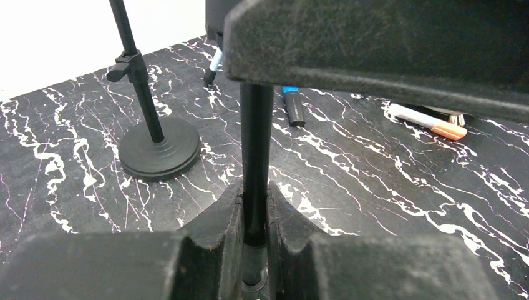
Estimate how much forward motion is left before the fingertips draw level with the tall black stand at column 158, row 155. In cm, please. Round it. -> 14 centimetres
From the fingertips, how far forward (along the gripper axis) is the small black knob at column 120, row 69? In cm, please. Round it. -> 14 centimetres
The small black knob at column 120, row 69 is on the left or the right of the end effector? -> left
